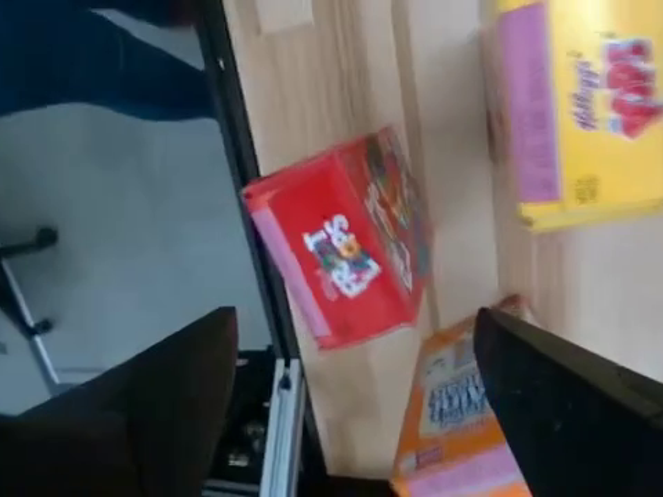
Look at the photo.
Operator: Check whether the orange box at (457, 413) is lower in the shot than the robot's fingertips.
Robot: Yes.
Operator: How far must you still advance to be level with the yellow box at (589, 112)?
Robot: About 3.2 cm along the axis.
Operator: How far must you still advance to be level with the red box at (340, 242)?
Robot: About 4.7 cm along the axis.
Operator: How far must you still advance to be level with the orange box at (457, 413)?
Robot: About 6.7 cm along the axis.
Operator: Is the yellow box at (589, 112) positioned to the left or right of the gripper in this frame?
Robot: The answer is right.
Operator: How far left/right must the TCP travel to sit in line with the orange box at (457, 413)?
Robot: 5.4 cm right or so.
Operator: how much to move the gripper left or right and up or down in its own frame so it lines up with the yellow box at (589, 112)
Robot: Move 6.4 cm right and 4.8 cm up.
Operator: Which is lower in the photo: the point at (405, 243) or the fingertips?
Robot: In the photo, the fingertips appear lower than the point at (405, 243).
